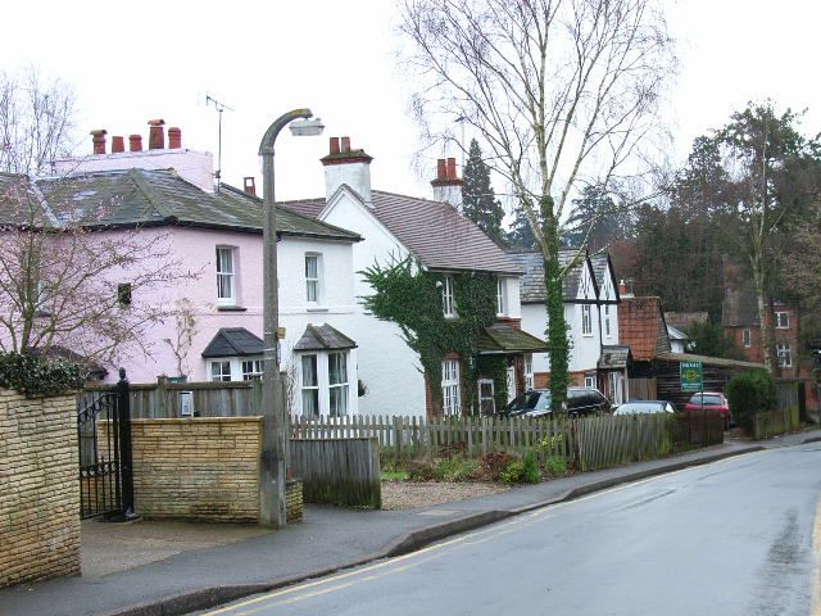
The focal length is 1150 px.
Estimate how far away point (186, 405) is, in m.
16.97
